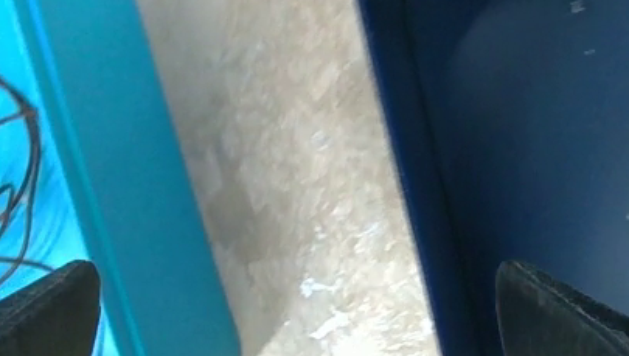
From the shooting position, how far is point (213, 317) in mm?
227

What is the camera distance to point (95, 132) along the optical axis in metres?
0.199

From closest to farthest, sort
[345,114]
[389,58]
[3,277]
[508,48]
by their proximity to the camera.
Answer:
[389,58], [508,48], [345,114], [3,277]

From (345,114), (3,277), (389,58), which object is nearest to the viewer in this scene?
(389,58)

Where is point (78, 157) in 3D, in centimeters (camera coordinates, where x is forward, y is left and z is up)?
(19.0, 6.7, 0.6)

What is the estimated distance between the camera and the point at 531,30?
0.193 metres

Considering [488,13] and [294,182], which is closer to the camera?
[488,13]

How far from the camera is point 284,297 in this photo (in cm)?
23.0

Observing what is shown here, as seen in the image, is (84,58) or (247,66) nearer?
(84,58)

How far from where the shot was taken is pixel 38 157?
0.844ft

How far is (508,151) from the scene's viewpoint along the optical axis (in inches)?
7.81

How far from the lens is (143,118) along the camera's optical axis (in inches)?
8.77

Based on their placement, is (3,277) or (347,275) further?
(3,277)

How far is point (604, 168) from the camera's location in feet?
0.623

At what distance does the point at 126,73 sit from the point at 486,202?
12.2 cm

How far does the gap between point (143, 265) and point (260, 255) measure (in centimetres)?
4.4

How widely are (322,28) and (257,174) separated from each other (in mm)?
53

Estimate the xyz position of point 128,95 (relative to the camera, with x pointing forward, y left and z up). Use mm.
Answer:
(218, 60, 26)

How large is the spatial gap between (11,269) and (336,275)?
0.130 m

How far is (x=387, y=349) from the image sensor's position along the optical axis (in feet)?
0.720

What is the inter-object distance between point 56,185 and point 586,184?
0.187 m

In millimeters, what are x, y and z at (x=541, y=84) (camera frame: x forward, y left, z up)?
(194, -64, 26)

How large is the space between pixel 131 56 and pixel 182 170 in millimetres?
42
